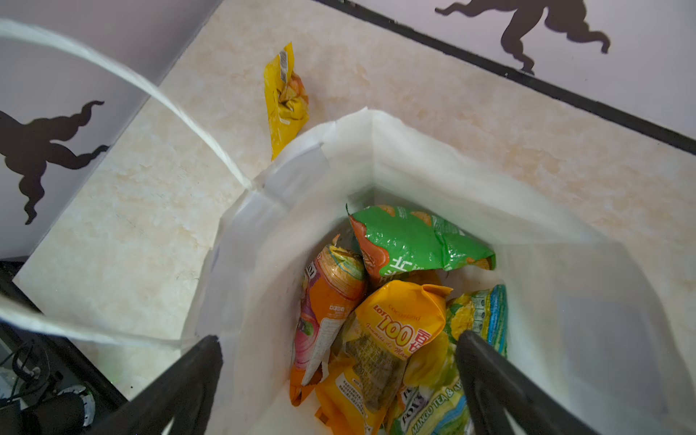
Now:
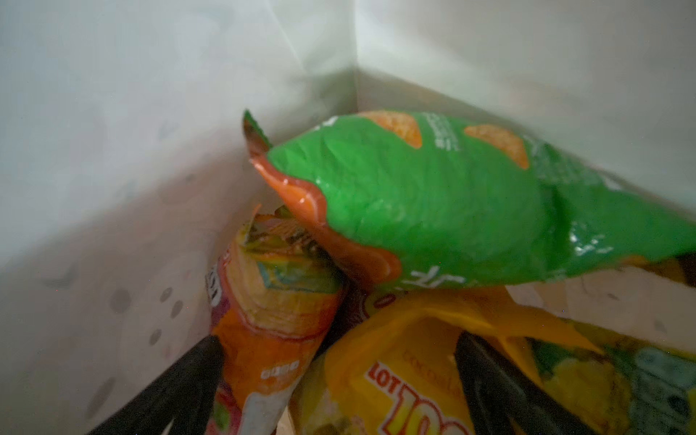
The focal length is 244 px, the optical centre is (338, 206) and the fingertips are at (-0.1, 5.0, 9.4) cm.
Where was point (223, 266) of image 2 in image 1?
[317, 261]
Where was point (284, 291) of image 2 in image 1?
[343, 271]
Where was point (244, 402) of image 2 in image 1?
[321, 322]
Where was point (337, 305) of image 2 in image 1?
[361, 289]
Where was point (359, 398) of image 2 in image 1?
[369, 316]
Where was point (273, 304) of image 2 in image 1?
[338, 276]
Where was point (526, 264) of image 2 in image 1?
[434, 260]
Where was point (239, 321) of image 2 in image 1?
[324, 281]
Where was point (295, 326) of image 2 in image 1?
[345, 289]
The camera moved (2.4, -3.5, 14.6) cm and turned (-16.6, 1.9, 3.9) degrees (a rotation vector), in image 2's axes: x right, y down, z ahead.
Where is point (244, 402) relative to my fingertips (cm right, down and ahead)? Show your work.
In image 1: (321, 322)
Lens distortion: small
Corrected for the turn = (321, 322) rotated by (16.6, -1.9, -3.9) degrees = (320, 245)
Parallax in y = 245 − 402 = -157 px
Pixels from centre = 245 − 206 = 39 px
Depth = (focal length × move down − pixels from centre × move ahead) / parallax = (244 × (-3.5) − 39 × 14.6) / (-157) = (-854 − 569.4) / (-157) = -1423.4 / (-157) = 9.1 cm
Right of the camera ≈ -3.5 cm
Down from the camera ≈ 6.8 cm
Offset = (right, down, depth) − fingertips = (-3.5, 6.8, 9.1) − (-0.1, 5.0, 9.4) = (-3.4, 1.8, -0.3) cm
If I closed now, would that point be between the fingertips? maybe
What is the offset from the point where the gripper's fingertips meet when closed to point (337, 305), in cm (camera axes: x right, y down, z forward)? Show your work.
In image 1: (361, 289)
Lens distortion: small
Corrected for the turn = (361, 289) rotated by (16.6, -1.9, -3.9) degrees = (355, 214)
Parallax in y = 214 − 305 = -91 px
Pixels from centre = 214 − 206 = 8 px
Depth = (focal length × move down − pixels from centre × move ahead) / parallax = (244 × (-3.5) − 8 × 14.6) / (-91) = (-854 − 116.8) / (-91) = -970.8 / (-91) = 10.7 cm
Right of the camera ≈ 0.0 cm
Down from the camera ≈ 4.1 cm
Offset = (right, down, depth) − fingertips = (0.0, 4.1, 10.7) − (-0.1, 5.0, 9.4) = (0.1, -0.9, 1.3) cm
If I closed now, would that point be between the fingertips? no
